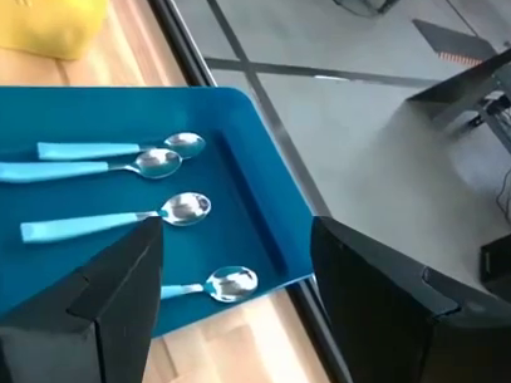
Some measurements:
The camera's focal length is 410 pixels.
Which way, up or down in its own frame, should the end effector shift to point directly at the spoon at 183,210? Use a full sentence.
It's down.
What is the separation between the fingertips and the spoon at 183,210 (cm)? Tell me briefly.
Distance from the fingertips to the spoon at 183,210: 24.6 centimeters.
